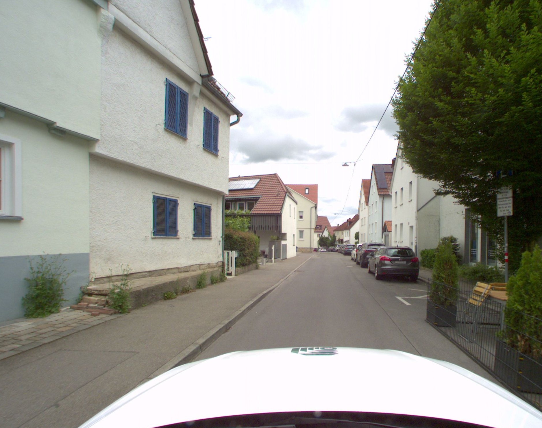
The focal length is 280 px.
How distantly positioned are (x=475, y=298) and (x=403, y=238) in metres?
15.0

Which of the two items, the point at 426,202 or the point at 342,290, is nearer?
the point at 342,290

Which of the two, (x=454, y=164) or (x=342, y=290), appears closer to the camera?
(x=454, y=164)

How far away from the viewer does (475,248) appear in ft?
38.0

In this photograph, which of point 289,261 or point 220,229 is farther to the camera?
point 289,261

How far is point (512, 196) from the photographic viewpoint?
737 centimetres

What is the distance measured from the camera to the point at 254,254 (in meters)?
14.6

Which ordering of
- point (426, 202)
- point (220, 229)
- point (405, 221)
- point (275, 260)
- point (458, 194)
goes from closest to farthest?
point (458, 194)
point (220, 229)
point (426, 202)
point (405, 221)
point (275, 260)

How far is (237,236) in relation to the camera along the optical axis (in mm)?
13349

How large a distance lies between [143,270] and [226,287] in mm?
2392

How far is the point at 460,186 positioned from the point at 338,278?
585 centimetres

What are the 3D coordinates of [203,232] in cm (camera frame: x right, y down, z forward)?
(-217, 64, 965)

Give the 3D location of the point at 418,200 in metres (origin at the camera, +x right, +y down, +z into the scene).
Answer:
(8.26, -0.80, 14.86)

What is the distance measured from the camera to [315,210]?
4740cm

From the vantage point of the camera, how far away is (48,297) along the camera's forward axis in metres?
5.45

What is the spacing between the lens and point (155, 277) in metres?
7.69

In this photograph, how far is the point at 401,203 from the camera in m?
18.8

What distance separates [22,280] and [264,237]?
21.3 m

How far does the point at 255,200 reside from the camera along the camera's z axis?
26.8 metres

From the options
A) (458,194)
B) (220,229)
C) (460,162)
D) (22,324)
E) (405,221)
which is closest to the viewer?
(22,324)

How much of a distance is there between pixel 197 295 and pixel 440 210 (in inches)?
546

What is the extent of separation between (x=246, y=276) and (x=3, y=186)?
8.41 m

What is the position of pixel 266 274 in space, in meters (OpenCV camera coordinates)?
(-0.16, 2.80, 13.13)
